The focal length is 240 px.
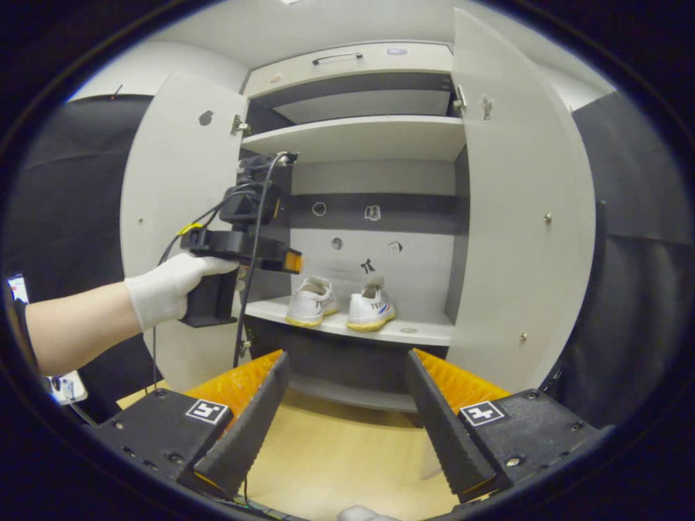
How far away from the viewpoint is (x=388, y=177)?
1.990 ft

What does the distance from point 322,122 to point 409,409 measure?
2.322 ft

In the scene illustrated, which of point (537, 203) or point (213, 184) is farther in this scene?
point (213, 184)

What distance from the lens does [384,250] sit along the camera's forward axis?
25.20 inches

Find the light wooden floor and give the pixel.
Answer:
[344, 455]

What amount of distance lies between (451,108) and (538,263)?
53.7 cm

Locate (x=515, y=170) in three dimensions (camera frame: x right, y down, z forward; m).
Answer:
(0.159, -0.099, 0.160)

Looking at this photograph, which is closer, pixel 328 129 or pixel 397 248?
pixel 328 129

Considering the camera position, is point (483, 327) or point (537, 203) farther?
point (483, 327)

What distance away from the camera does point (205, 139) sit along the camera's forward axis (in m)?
0.332

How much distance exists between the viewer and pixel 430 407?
8.8cm

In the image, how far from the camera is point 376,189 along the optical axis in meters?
0.621

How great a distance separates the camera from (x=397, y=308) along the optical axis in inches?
25.63

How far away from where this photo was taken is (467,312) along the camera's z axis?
0.990ft

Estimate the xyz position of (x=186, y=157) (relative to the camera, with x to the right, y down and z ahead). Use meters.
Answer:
(-0.294, -0.217, 0.304)

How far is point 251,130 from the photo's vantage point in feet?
1.484

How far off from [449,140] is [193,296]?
540 mm

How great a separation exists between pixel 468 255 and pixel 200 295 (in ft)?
1.206
